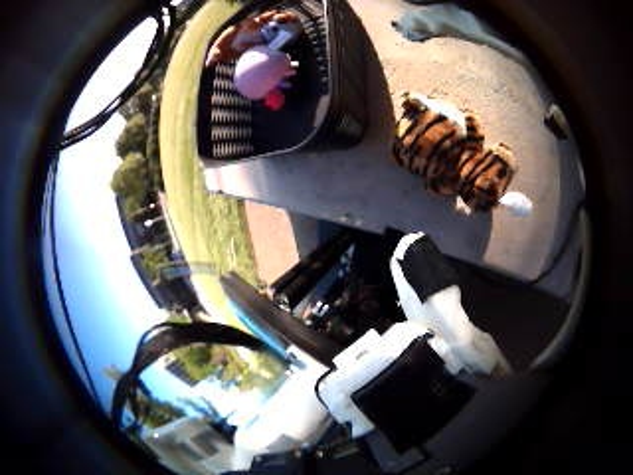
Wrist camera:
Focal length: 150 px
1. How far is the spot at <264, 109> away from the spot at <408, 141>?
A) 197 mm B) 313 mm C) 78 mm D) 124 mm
B
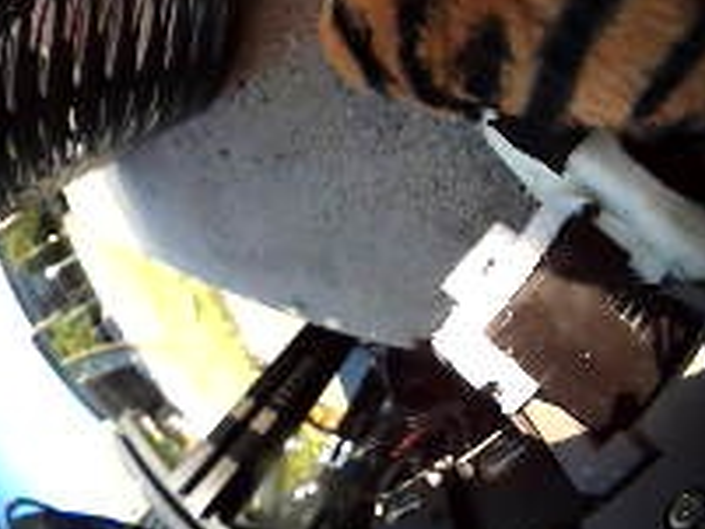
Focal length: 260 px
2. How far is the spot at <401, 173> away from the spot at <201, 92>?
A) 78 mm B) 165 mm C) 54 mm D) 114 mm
A
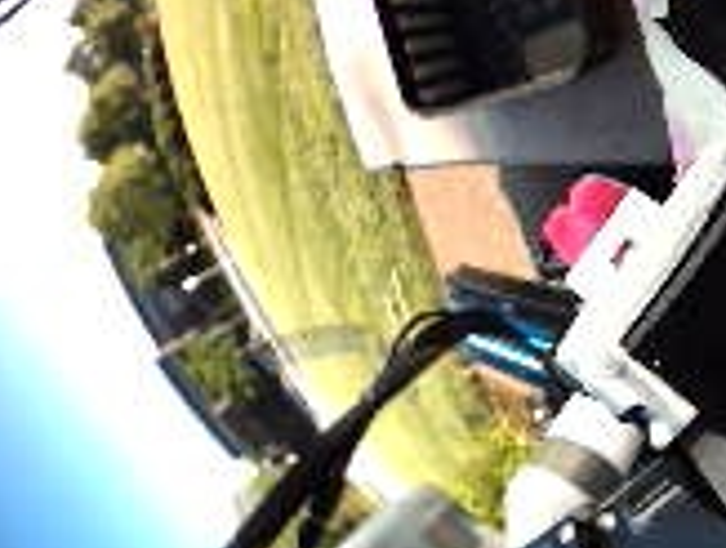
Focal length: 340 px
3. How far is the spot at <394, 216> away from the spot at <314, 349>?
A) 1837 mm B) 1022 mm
B
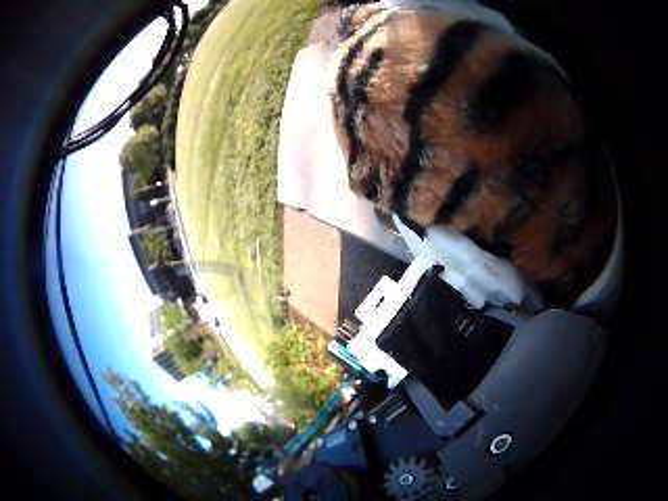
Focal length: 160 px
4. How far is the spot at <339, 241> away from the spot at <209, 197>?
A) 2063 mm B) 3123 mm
B
